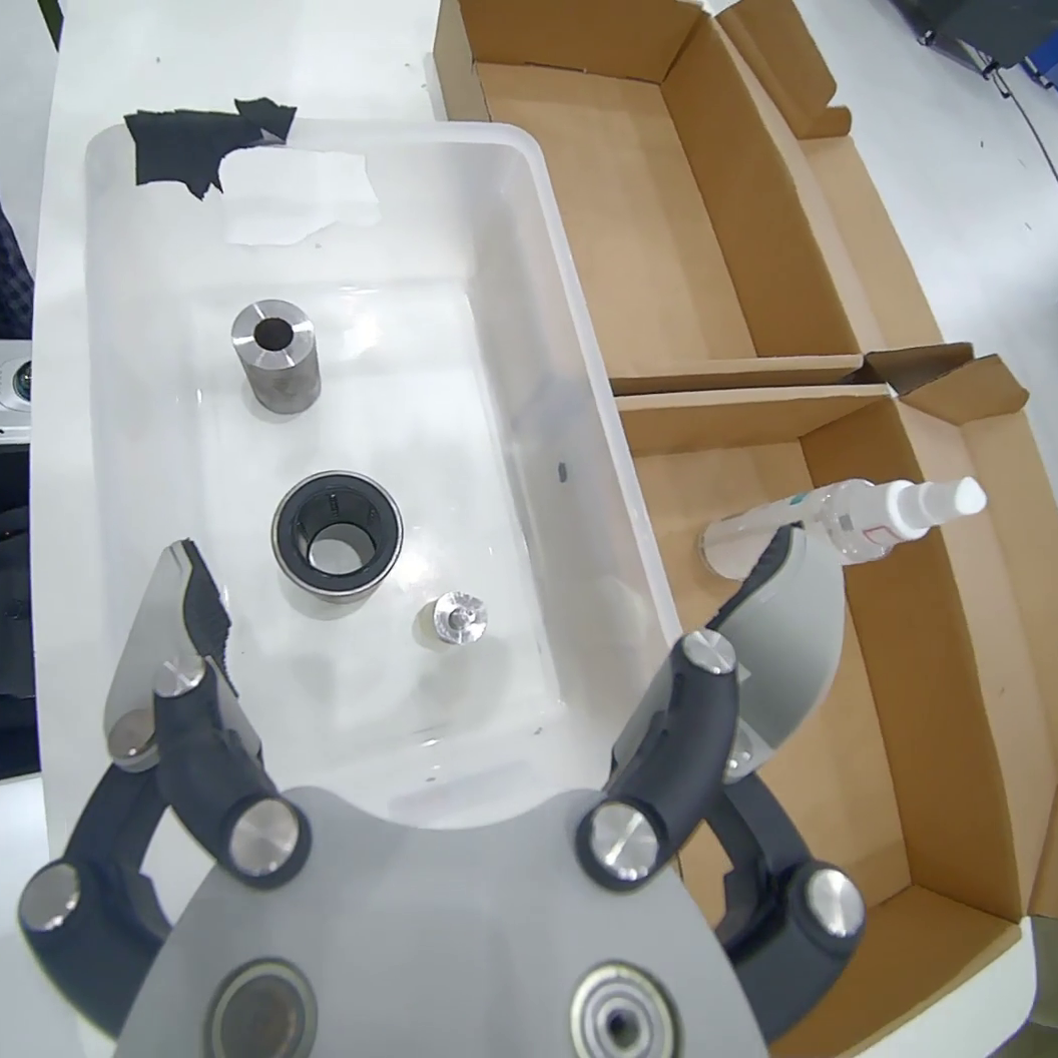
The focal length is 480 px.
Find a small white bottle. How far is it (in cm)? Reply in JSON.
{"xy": [863, 516], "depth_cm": 20.0}
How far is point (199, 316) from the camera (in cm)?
26.9
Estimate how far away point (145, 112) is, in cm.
17.9
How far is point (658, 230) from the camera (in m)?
0.350
